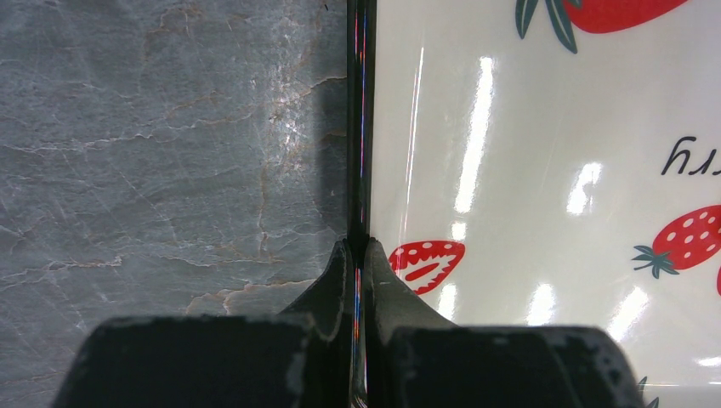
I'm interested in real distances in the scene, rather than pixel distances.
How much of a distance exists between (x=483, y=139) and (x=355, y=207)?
0.06 m

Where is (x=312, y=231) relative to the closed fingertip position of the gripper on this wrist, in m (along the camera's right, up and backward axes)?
(-0.021, 0.007, -0.010)

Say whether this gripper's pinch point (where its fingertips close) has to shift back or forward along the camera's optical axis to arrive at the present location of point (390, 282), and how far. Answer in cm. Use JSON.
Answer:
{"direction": "back", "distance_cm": 4.9}

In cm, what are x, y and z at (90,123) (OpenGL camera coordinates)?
(-10.2, 3.0, -13.5)

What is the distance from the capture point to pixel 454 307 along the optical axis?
17.9cm

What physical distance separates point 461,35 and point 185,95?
3.84 inches

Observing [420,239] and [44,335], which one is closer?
[420,239]

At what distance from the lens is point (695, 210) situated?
0.15 metres

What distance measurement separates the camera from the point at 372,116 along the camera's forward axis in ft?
0.44

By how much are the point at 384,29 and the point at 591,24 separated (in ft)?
0.22

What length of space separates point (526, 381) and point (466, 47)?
115mm

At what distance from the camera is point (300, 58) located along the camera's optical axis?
0.12 m

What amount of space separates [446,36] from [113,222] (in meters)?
0.15

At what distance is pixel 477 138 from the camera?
0.14m

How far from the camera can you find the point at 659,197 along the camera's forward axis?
15.2cm

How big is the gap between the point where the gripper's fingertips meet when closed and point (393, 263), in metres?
0.02

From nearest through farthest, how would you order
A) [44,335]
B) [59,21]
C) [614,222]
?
[59,21] < [614,222] < [44,335]

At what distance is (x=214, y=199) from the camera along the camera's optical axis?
0.496 feet

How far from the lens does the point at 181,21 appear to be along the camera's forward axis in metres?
0.12

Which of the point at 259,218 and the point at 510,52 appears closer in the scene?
the point at 510,52

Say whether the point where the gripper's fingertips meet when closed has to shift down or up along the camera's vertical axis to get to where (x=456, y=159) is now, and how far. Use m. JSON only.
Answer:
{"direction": "up", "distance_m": 0.036}

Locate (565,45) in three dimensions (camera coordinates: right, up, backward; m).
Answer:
(0.067, 0.054, -0.123)

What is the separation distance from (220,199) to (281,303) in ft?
0.20

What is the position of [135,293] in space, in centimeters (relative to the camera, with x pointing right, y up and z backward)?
(-11.1, -4.2, -17.5)

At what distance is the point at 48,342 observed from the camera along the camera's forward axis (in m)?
0.19

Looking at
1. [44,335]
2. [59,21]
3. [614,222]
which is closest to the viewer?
[59,21]
